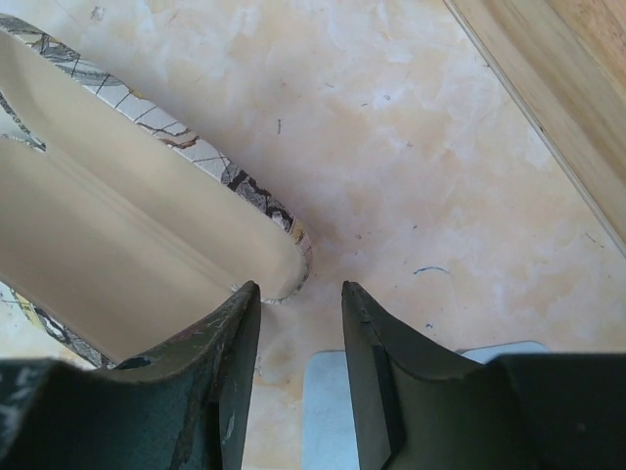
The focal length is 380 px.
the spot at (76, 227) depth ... 0.175 m
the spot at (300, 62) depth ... 0.190 m
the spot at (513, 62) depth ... 0.178 m
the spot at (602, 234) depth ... 0.194 m
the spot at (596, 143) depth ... 0.166 m
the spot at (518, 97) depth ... 0.189 m
